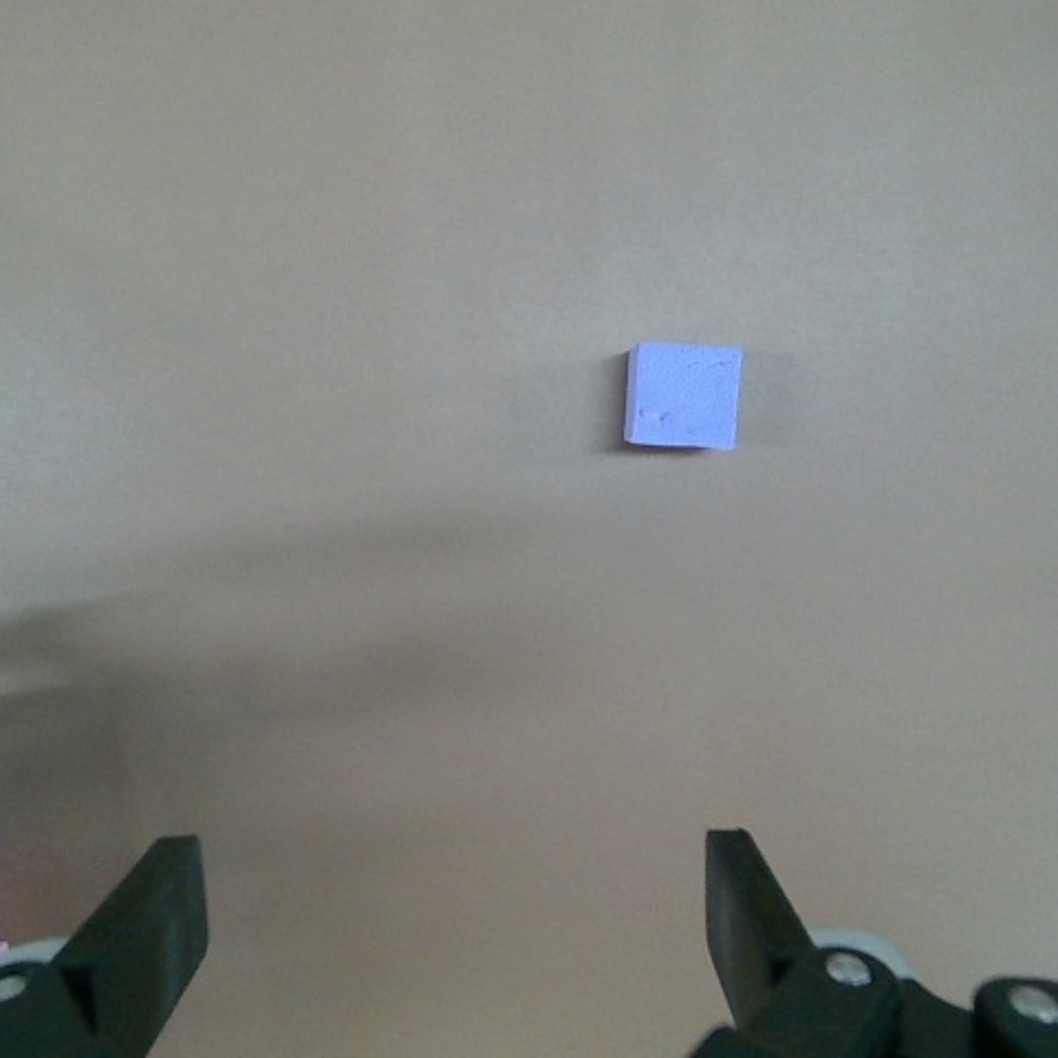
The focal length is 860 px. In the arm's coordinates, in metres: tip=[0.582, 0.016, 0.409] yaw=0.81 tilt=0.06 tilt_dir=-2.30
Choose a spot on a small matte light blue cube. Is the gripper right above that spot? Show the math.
Small matte light blue cube: pixel (682, 386)
Where the gripper would land: (527, 549)
Error right in the picture: about 0.093 m
Error up in the picture: about 0.104 m
Picture right, in the arm's axes = (cos(yaw), sin(yaw)) = (cos(0.81), sin(0.81)) = (0.689, 0.724)
Picture up, in the arm's axes = (-sin(yaw), cos(yaw)) = (-0.724, 0.689)
Move = error right * picture right + error up * picture up = 0.093 * (0.689, 0.724) + 0.104 * (-0.724, 0.689) = (-0.011, 0.139) m
New position = tip + move = (0.582, 0.016) + (-0.011, 0.139) = (0.571, 0.155) m
Length of the move = sqrt((-0.011)^2 + 0.139^2) = 0.139 m
Lined up (within 0.02 m)? 0.139 >= 0.02, so no
